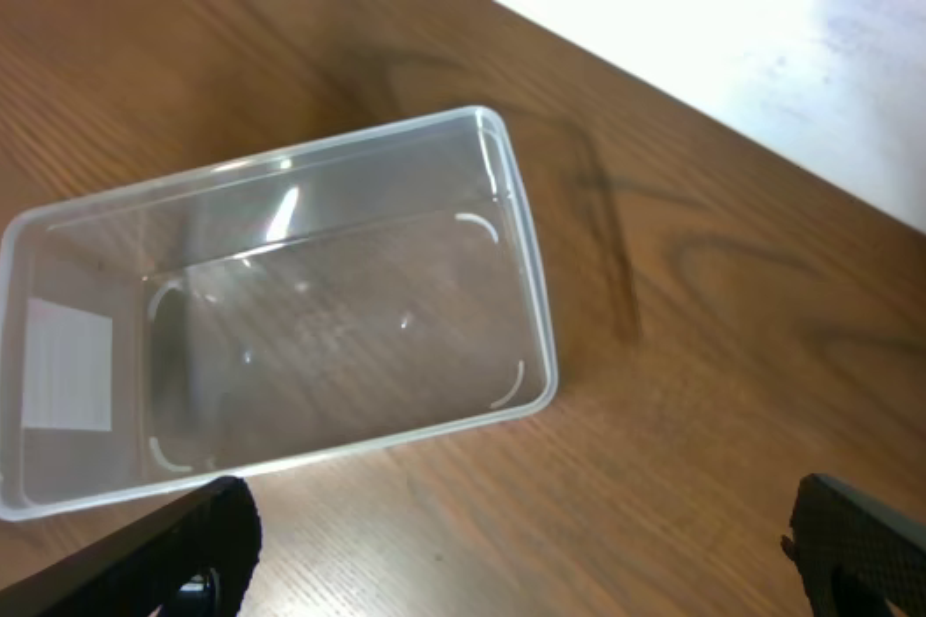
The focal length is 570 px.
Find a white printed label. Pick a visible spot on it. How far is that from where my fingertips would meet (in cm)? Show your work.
Where the fingertips would meet: pixel (512, 522), depth ≈ 9.5 cm
White printed label: pixel (69, 342), depth ≈ 36.3 cm
Ahead = object depth - fingertip depth = 36.3 - 9.5 = 26.8 cm
Right of the fingertips ≈ -28.7 cm
Down from the fingertips ≈ -1.6 cm
Straight-line distance = sqrt(ahead^2 + right^2 + down^2) = sqrt(26.8^2 + (-28.7)^2 + (-1.6)^2) = 39.3 cm
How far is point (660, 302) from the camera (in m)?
0.395
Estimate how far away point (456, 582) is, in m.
0.360
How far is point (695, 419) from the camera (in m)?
0.372
